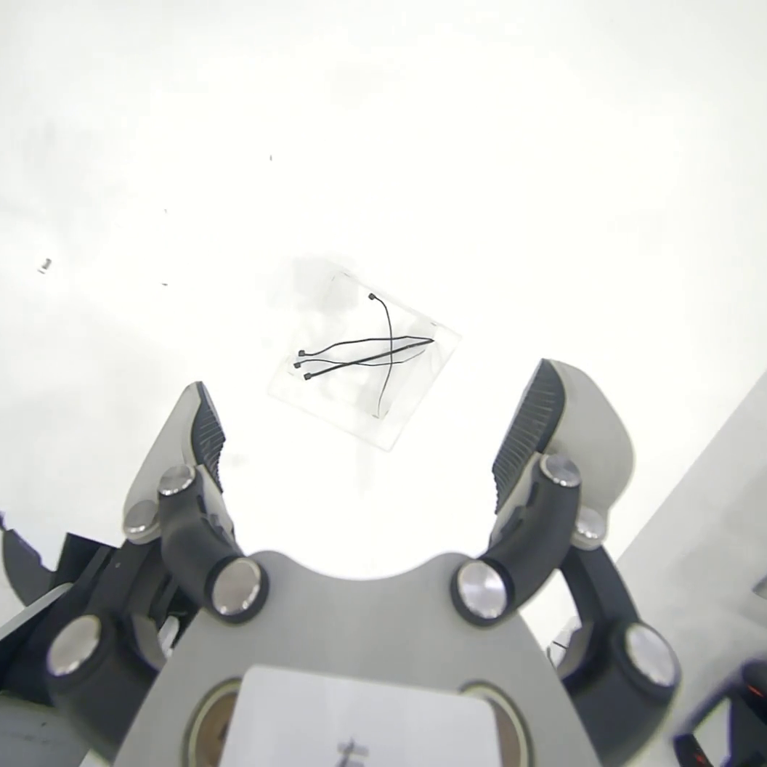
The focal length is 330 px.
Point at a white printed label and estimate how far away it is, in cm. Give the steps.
Position in the image: (289, 717)
Edge pixels: (233, 716), (494, 716)
Span in pixels = 494 - 233 = 261 px
Physical span ~ 3.4 cm
Depth = focal length * physical span / span in pixels = 330 * 3.4 / 261 = 4.3 cm
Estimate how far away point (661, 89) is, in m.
0.200
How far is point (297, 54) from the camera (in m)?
0.191
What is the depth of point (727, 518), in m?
1.085
